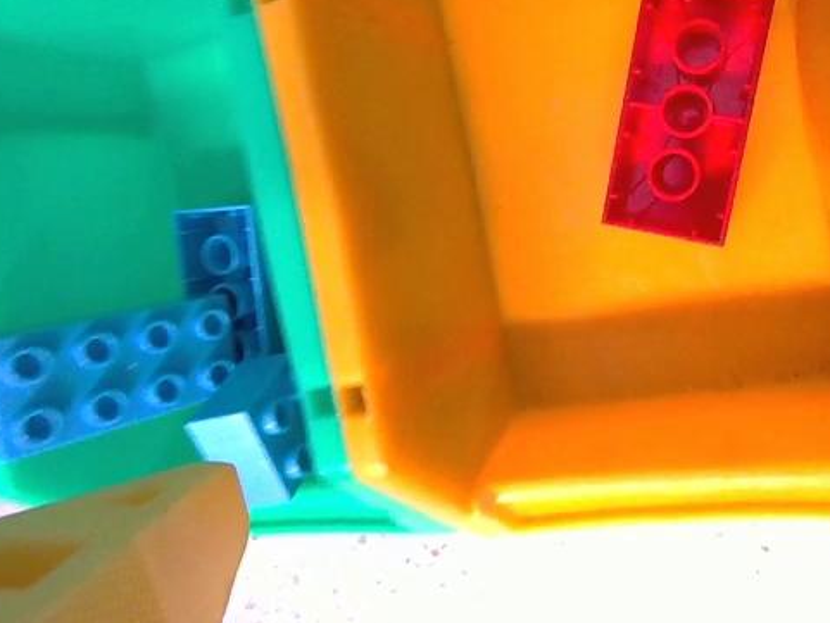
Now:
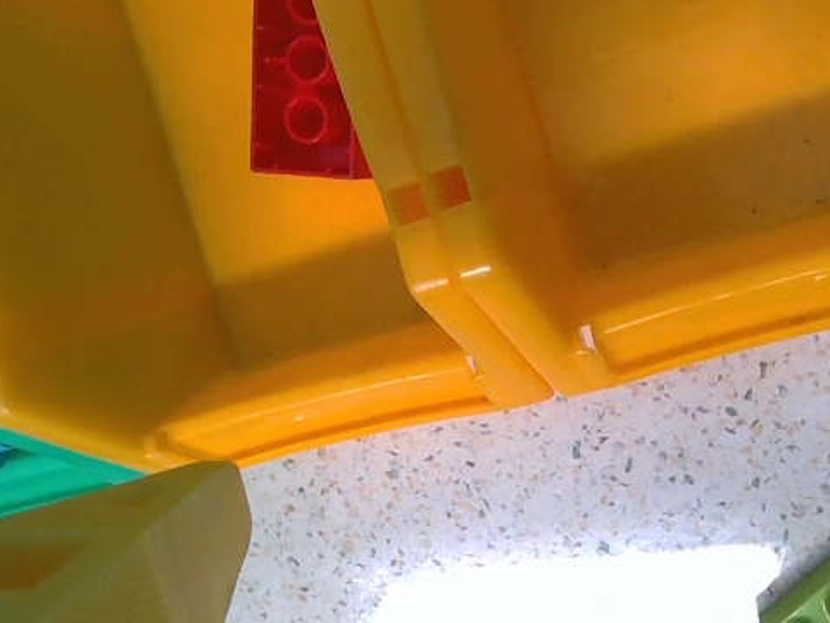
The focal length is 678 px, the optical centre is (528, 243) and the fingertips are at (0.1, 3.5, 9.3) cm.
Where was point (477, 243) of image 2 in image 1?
out of view
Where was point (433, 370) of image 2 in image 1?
out of view
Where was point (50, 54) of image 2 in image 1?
[400, 76]
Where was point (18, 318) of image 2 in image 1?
[390, 371]
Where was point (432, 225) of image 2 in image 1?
out of view
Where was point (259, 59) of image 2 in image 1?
[630, 105]
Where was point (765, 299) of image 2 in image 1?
out of view
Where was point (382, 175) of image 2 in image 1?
out of view
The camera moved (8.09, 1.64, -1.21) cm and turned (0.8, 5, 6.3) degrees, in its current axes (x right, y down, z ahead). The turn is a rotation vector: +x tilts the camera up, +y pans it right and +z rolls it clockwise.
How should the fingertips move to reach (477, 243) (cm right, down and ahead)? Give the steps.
Same point in image 1: out of view, so can't triangulate
Estimated depth ≈ 12.4 cm
Right of the camera = (x − centre x) × depth ÷ focal length = (477 − 528) × 12.4 ÷ 678 = -0.9 cm
Down from the camera = (y − centre y) × depth ÷ focal length = (243 − 243) × 12.4 ÷ 678 = 0.0 cm
From the fingertips = (right, down, depth) − fingertips = (-0.9, 0.0, 12.4) − (0.1, 3.5, 9.3) = (-1.0, -3.5, 3.1) cm
Would closing now pinch that exact spot? no
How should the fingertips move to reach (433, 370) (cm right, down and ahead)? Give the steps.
Same point in image 1: out of view, so can't triangulate
Estimated depth ≈ 16.6 cm
Right of the camera = (x − centre x) × depth ÷ focal length = (433 − 528) × 16.6 ÷ 678 = -2.3 cm
Down from the camera = (y − centre y) × depth ÷ focal length = (370 − 243) × 16.6 ÷ 678 = 3.1 cm
From the fingertips = (right, down, depth) − fingertips = (-2.3, 3.1, 16.6) − (0.1, 3.5, 9.3) = (-2.4, -0.4, 7.3) cm
Would closing now pinch that exact spot? no
